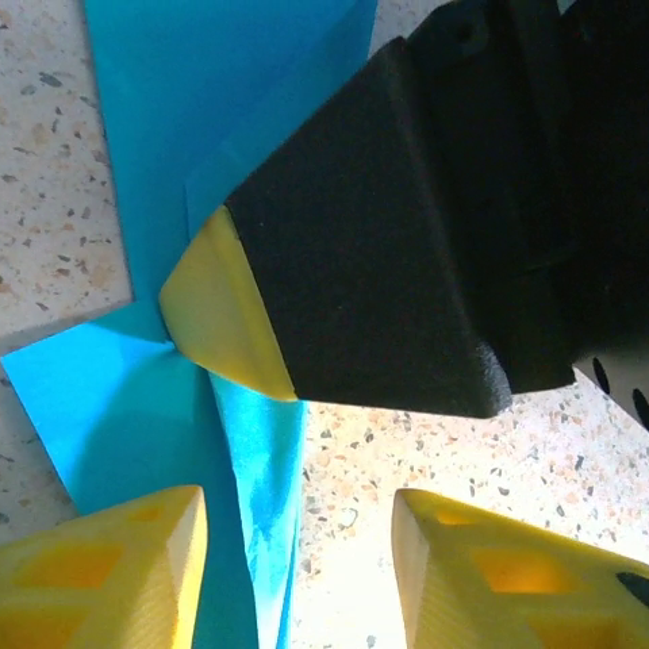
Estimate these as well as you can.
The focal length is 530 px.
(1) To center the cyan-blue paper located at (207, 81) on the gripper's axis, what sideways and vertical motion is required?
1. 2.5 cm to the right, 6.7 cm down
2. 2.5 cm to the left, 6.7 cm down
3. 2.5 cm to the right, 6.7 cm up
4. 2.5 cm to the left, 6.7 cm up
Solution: 4
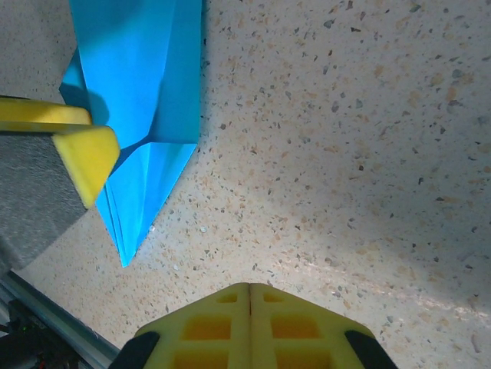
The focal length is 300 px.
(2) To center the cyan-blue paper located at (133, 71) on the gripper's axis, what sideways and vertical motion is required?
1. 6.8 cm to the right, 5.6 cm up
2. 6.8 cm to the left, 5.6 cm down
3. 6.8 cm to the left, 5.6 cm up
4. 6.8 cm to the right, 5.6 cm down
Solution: 3
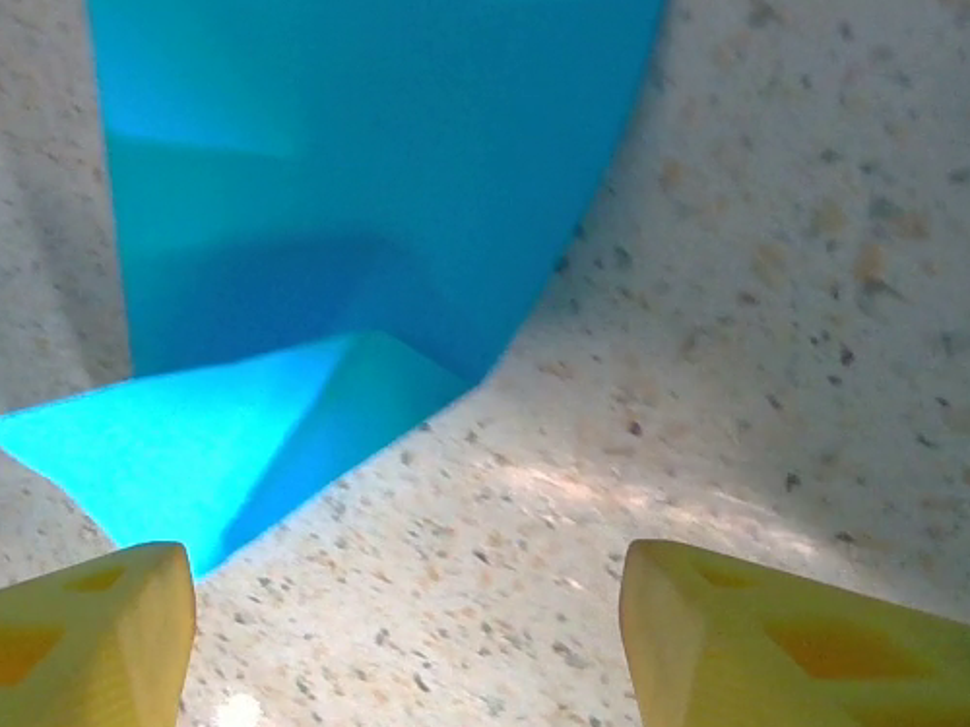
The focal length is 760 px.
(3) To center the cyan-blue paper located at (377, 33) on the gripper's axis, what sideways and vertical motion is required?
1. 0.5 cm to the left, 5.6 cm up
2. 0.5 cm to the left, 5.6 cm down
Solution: 1
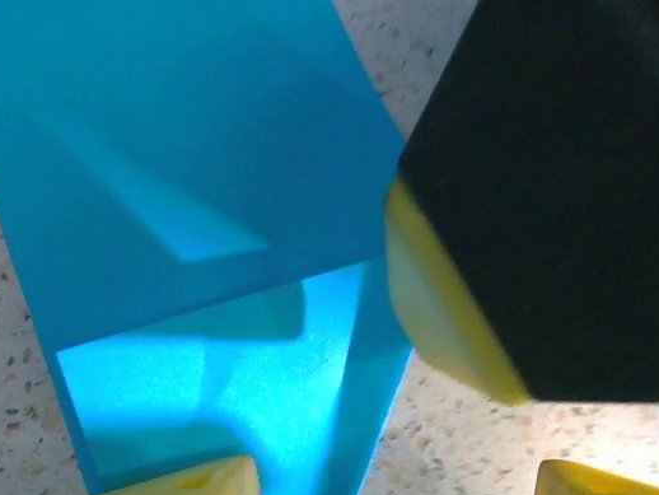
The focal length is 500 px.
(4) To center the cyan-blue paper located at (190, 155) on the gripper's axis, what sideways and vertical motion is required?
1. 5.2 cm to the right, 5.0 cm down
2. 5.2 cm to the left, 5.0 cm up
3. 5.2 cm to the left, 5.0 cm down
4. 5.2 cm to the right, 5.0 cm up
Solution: 2
